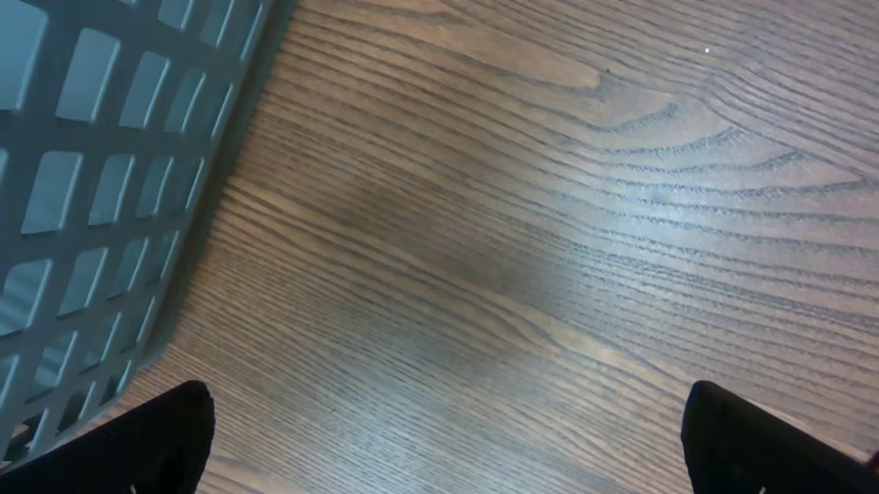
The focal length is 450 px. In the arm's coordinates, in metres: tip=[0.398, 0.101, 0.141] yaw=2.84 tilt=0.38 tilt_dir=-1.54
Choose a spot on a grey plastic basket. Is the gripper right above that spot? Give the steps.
Grey plastic basket: at (132, 74)
Going straight down, the gripper lands at: (475, 284)
Error right in the picture: about -0.107 m
Error up in the picture: about 0.084 m
Picture right, in the arm's axes = (cos(yaw), sin(yaw)) = (cos(2.84), sin(2.84)) = (-0.955, 0.297)
Picture up, in the arm's axes = (-sin(yaw), cos(yaw)) = (-0.297, -0.955)
Move = error right * picture right + error up * picture up = -0.107 * (-0.955, 0.297) + 0.084 * (-0.297, -0.955) = (0.077, -0.112) m
New position = tip + move = (0.398, 0.101) + (0.077, -0.112) = (0.475, -0.011) m
Distance to move = sqrt(0.077^2 + (-0.112)^2) = 0.136 m
Lined up (within 0.02 m)? 0.136 >= 0.02, so no
